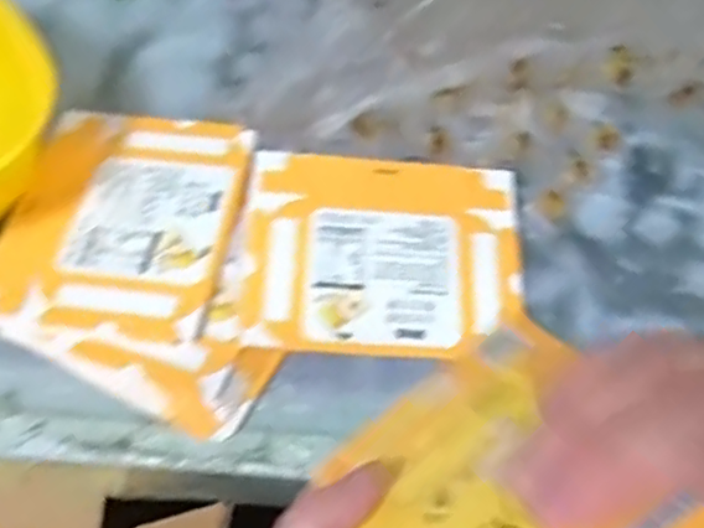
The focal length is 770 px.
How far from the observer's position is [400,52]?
0.504m

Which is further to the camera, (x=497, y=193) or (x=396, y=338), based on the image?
(x=497, y=193)

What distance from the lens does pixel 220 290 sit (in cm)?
46.1

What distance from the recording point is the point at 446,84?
492 millimetres

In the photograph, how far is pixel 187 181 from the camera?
50.4 centimetres

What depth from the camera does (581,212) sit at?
1.663 ft

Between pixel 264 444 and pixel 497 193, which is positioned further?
pixel 497 193

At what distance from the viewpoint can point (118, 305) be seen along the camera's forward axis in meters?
0.449

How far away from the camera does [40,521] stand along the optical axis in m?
0.511

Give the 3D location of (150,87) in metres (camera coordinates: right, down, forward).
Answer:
(-0.154, -0.135, 0.593)

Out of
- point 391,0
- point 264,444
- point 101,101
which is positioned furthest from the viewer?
point 101,101

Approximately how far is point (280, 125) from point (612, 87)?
237mm

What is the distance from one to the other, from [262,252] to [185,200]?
6.5cm

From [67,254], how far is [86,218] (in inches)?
1.09

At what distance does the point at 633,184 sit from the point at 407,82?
0.172 meters

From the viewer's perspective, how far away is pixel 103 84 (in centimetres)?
59.9

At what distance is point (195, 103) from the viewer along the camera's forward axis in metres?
0.575

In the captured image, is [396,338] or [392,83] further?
[392,83]

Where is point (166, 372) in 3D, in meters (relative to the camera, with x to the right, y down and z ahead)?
(-0.105, 0.061, 0.438)

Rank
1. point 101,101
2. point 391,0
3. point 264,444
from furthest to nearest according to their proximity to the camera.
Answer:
point 101,101, point 391,0, point 264,444

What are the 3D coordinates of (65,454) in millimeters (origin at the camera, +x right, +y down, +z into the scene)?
(-157, 104, 426)

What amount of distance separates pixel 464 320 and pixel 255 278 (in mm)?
128

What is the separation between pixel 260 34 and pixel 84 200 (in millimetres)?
223
